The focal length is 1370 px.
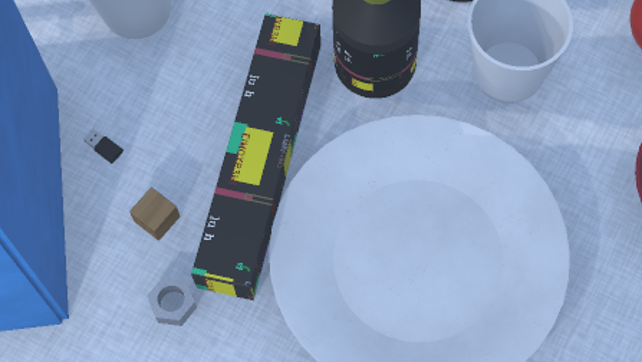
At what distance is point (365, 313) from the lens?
1.05 m

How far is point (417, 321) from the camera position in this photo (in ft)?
3.44

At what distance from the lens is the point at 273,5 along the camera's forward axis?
3.787ft

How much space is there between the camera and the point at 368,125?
1.09 metres

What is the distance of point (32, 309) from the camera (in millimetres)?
1016

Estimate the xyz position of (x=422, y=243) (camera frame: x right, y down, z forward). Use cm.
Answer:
(8.0, 4.9, 107.1)

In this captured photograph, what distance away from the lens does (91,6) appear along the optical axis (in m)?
1.16

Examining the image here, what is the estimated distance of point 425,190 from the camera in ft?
3.57

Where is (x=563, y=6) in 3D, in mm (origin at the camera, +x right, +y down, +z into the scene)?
(187, -134, 1050)

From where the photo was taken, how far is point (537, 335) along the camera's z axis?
1026mm

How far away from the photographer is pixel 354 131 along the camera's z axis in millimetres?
1088

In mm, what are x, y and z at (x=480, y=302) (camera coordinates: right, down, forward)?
(123, 93, 1053)
